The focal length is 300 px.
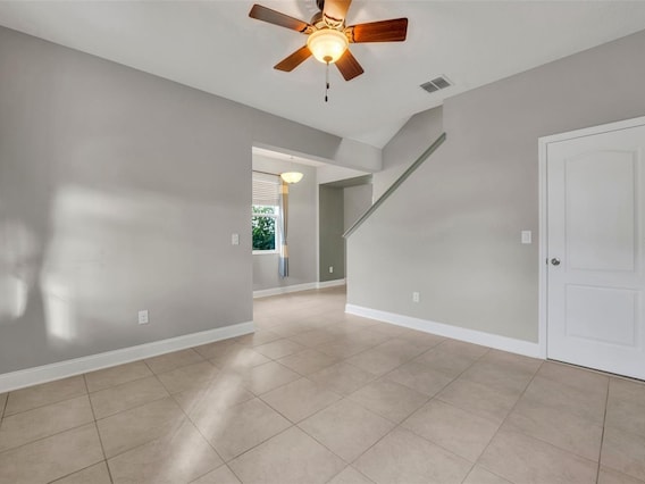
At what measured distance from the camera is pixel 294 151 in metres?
4.19

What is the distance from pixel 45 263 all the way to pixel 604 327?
4.76 meters

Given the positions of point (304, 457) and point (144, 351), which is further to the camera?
point (144, 351)

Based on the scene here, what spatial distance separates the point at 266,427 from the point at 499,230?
285 centimetres

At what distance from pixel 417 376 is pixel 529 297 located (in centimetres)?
144

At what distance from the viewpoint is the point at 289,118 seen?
405 cm

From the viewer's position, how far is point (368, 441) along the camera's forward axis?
1.73 metres

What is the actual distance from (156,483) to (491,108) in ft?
13.4

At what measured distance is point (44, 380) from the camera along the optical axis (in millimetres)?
2477

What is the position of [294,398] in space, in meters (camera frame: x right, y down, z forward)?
(-0.20, 1.15, 2.20)

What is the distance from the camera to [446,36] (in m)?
2.44

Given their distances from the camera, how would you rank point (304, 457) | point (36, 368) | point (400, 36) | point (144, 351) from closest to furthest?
1. point (304, 457)
2. point (400, 36)
3. point (36, 368)
4. point (144, 351)

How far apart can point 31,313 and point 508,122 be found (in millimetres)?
4688

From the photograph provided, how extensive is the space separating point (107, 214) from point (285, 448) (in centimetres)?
251

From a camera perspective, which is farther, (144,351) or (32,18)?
(144,351)

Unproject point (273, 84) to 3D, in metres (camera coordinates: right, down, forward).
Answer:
(-0.52, -1.66, 3.17)

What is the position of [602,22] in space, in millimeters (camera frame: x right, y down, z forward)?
(2160, -1692, 2272)

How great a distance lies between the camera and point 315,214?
7003 mm

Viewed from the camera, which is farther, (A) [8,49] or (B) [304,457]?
(A) [8,49]

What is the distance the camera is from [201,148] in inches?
131

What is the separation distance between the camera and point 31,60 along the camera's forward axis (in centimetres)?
245

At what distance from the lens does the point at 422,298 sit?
374 cm

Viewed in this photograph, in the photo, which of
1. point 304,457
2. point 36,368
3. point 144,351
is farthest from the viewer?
point 144,351
